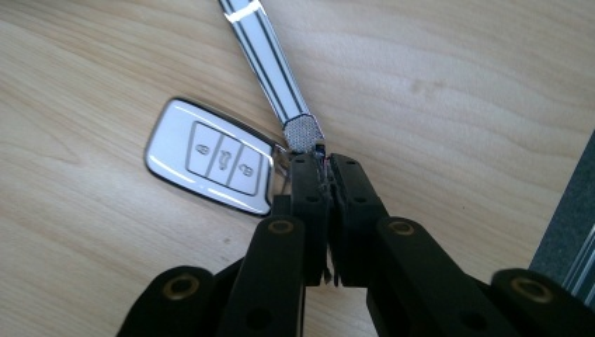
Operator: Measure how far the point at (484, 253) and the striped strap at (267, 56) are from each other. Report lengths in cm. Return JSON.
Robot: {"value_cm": 14.2}
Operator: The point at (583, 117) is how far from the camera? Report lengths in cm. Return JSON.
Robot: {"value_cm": 15.1}
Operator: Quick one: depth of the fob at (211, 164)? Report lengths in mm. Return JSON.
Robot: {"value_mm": 145}
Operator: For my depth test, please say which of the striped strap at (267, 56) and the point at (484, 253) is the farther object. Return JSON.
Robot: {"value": "point at (484, 253)"}
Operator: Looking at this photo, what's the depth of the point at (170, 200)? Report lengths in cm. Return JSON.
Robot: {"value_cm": 15.4}
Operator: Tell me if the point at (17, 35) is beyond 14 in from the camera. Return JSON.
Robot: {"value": false}
